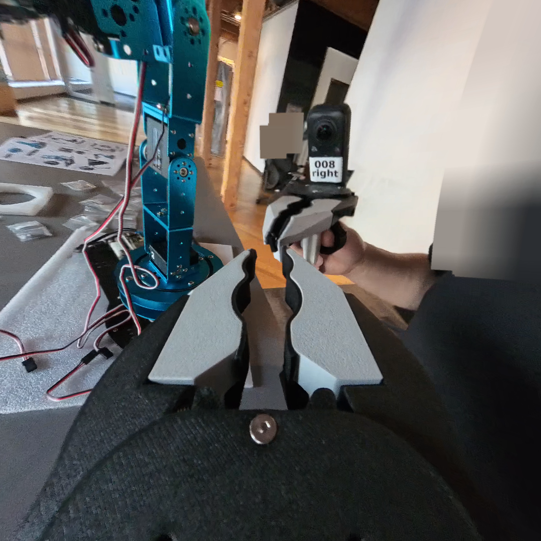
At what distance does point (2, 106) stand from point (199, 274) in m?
7.259

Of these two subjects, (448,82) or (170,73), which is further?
(448,82)

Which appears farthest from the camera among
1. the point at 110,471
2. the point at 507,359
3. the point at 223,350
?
the point at 507,359

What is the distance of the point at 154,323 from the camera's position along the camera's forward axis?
0.082 meters

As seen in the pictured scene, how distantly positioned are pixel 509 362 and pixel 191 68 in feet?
1.054

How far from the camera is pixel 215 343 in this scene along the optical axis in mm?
74

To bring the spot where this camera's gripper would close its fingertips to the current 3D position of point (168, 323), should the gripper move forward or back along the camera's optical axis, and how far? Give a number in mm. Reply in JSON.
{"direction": "back", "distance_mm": 71}

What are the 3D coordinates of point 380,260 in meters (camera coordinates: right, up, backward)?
(0.164, 0.015, -0.337)

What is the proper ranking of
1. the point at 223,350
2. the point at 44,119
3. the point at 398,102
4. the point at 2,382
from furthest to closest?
1. the point at 44,119
2. the point at 398,102
3. the point at 2,382
4. the point at 223,350

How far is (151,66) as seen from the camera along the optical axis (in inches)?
6.41

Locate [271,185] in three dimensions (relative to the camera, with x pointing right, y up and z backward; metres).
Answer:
(0.011, 1.306, -3.502)

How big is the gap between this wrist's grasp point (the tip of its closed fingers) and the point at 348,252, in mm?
162

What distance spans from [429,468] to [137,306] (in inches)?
10.19

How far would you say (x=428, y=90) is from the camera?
2.047 m

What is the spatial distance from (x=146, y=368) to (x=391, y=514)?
0.065m

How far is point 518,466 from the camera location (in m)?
0.154

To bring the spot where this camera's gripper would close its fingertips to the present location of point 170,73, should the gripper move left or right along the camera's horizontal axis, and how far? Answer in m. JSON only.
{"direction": "left", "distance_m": 0.065}

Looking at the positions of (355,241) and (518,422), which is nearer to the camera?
(518,422)

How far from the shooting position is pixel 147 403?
5.9 centimetres

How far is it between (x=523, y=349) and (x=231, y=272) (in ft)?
0.757

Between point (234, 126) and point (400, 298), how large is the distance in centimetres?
294.9

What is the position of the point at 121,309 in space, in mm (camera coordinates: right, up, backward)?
(-191, -50, -292)

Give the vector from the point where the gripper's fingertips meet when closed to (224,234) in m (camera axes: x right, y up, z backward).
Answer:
(-0.110, 0.072, -0.393)

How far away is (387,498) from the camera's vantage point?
4.1cm

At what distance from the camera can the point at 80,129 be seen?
463.7cm

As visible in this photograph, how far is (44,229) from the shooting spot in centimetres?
40.0

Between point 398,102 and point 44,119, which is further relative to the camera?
point 44,119
